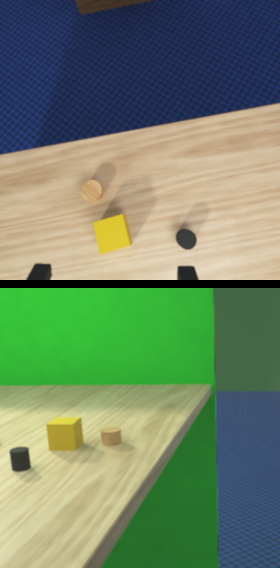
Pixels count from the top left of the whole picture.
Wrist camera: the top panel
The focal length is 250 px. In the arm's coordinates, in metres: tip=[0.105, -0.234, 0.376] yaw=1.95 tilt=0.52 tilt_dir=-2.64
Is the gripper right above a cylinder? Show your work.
Cylinder: pixel (186, 239)
Going straight down, the gripper lands at: (140, 234)
Offset right in the image ≈ 0.078 m
Offset up in the image ≈ -0.003 m
Image right, in the arm's axes = (cos(yaw), sin(yaw)) = (cos(1.95), sin(1.95)) = (-0.370, 0.929)
Image up, in the arm's axes = (-sin(yaw), cos(yaw)) = (-0.929, -0.370)
Move = offset right · image right + offset up · image up = 0.078 · (-0.370, 0.929) + (-0.003) · (-0.929, -0.370) = (-0.026, 0.074) m
New position = tip + move = (0.105, -0.234) + (-0.026, 0.074) = (0.079, -0.160) m
Distance to move = √((-0.026)² + 0.074²) = 0.078 m
Lined up (within 0.02 m)? 0.078 ≥ 0.02, so no
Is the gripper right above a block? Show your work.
Block: pixel (113, 233)
Going straight down, the gripper lands at: (140, 234)
Offset right in the image ≈ -0.044 m
Offset up in the image ≈ 0.003 m
Image right, in the arm's axes = (cos(yaw), sin(yaw)) = (cos(1.95), sin(1.95)) = (-0.370, 0.929)
Image up, in the arm's axes = (-sin(yaw), cos(yaw)) = (-0.929, -0.370)
Move = offset right · image right + offset up · image up = -0.044 · (-0.370, 0.929) + 0.003 · (-0.929, -0.370) = (0.013, -0.042) m
New position = tip + move = (0.105, -0.234) + (0.013, -0.042) = (0.118, -0.276) m
Distance to move = √(0.013² + (-0.042)²) = 0.044 m
Lined up (within 0.02 m)? 0.044 ≥ 0.02, so no
